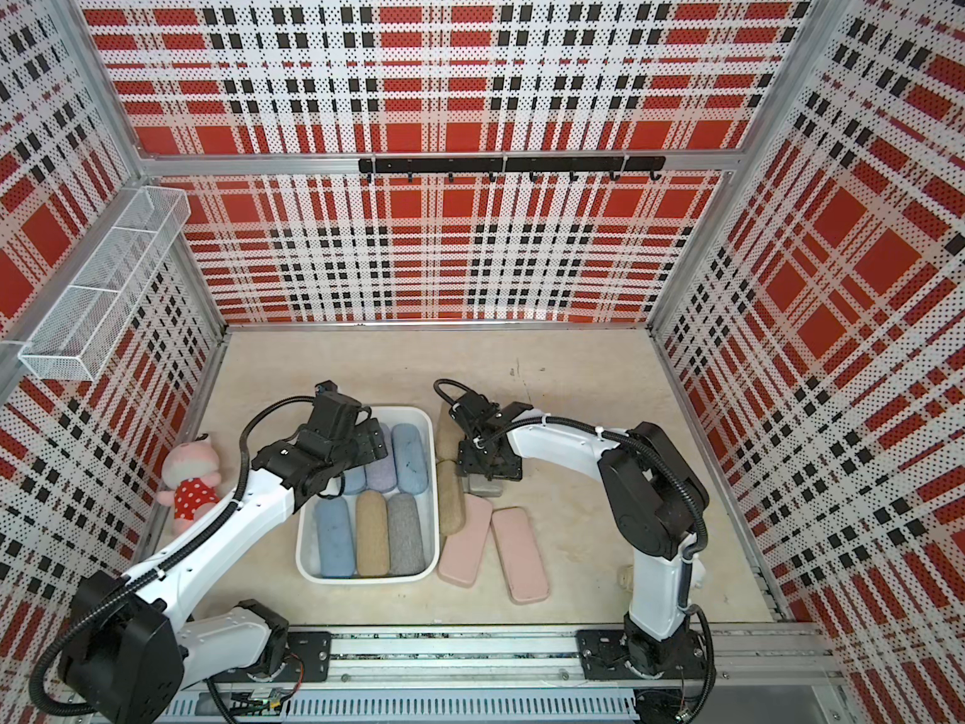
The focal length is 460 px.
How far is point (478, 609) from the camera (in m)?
0.812
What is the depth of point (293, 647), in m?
0.759
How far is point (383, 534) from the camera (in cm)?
84.6
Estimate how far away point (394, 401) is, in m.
1.077
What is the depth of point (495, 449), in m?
0.711
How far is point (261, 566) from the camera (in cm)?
84.6
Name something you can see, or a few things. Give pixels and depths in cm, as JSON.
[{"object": "purple fabric glasses case", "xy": [381, 476], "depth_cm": 92.2}, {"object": "grey fabric glasses case", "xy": [406, 557], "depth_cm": 81.8}, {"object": "blue case", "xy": [333, 531], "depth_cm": 85.5}, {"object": "blue case tilted", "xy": [353, 479], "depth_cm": 91.8}, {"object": "tan case", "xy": [372, 534], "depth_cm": 84.4}, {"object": "white plastic storage tray", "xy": [427, 418], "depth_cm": 96.5}]
